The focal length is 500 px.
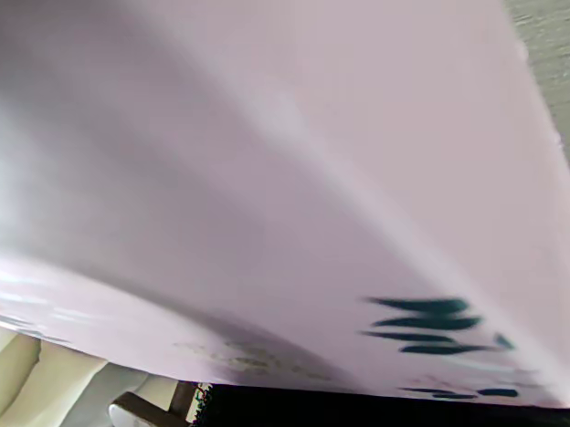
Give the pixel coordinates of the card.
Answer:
(228, 154)

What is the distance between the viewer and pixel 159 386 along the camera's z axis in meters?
0.60

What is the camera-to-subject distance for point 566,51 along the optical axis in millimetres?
156

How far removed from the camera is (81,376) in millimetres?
674

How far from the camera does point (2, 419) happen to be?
0.69 metres
